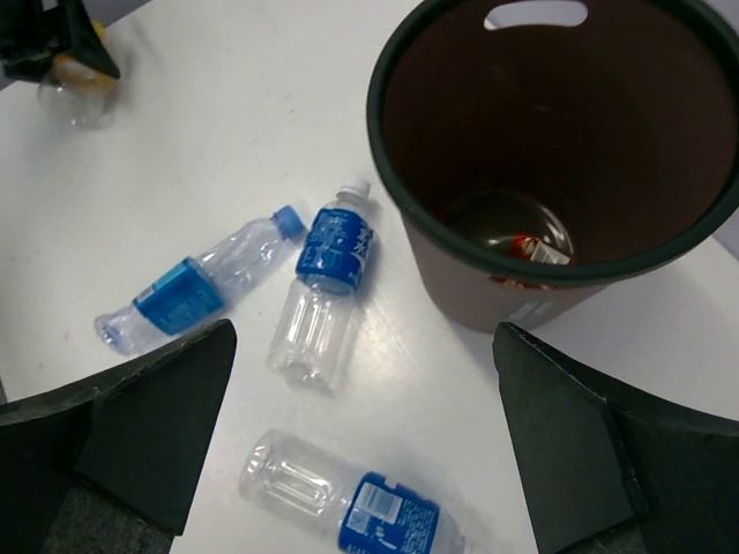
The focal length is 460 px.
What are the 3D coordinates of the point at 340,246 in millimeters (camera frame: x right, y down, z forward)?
(-37, -25, 421)

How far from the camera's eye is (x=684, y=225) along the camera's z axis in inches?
9.18

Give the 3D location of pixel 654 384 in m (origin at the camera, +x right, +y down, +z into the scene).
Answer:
(0.247, 0.100, 0.404)

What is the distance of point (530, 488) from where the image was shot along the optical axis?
114 mm

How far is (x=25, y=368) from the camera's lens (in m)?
0.490

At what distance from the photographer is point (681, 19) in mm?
240

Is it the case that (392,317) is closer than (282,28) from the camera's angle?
Yes

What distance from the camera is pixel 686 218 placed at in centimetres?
23.4

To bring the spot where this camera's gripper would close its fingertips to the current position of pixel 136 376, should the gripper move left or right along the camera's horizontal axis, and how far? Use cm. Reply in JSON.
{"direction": "left", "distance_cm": 4.6}

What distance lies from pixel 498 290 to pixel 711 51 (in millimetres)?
165

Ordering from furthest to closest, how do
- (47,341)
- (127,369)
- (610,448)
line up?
(47,341)
(127,369)
(610,448)

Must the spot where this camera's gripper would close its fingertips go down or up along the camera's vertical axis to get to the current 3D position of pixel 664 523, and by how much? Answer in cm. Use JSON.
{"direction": "down", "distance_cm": 1.6}

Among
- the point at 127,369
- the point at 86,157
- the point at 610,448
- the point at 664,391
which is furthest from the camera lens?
the point at 86,157

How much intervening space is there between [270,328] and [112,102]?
39.0 cm

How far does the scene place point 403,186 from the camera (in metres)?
0.224

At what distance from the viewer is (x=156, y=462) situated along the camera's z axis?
0.099 meters

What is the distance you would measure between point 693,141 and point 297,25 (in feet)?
1.666

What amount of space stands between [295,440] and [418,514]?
5.45 inches

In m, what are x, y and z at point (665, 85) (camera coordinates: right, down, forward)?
(0.167, -0.110, 0.262)

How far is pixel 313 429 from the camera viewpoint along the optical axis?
431 mm

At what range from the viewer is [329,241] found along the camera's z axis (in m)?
0.421

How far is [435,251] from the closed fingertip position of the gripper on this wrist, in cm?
9.7

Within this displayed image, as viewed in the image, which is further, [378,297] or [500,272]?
[378,297]

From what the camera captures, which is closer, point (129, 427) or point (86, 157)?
point (129, 427)

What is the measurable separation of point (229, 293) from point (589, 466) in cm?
44.7

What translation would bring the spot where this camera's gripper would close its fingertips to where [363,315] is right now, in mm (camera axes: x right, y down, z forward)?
(-11, 23, 310)
